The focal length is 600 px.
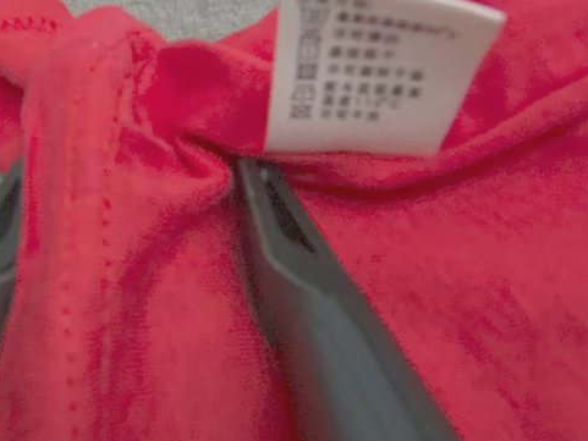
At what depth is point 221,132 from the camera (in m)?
0.102

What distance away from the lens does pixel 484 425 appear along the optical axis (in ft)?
0.335

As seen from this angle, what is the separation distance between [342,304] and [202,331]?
2.6 cm

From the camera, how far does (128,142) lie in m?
0.095

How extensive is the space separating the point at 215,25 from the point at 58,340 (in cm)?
9.0

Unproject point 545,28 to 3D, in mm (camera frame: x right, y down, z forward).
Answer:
(47, -36, 120)

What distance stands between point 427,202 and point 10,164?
7.7cm

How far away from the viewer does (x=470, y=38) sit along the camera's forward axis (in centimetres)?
8.9

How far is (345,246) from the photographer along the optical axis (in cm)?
11.0

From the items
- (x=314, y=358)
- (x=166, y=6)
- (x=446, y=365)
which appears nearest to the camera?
(x=314, y=358)

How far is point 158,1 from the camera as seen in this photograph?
135 mm

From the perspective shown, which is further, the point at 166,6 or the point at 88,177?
the point at 166,6

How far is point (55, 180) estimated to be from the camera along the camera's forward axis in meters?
0.080

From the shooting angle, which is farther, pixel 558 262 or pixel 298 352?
pixel 558 262

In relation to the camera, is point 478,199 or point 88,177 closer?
point 88,177

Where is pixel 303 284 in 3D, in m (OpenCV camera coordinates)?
(0.001, 0.008, 0.081)

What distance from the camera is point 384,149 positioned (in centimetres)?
10.7

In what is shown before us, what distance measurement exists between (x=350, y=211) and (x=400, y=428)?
0.052m

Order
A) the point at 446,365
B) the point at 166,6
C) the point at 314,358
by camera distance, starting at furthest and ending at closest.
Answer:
the point at 166,6, the point at 446,365, the point at 314,358

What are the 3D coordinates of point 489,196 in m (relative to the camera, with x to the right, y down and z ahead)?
(0.037, -0.005, 0.123)

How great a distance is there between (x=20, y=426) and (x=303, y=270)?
0.041 meters

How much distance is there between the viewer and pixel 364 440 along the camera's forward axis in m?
0.066
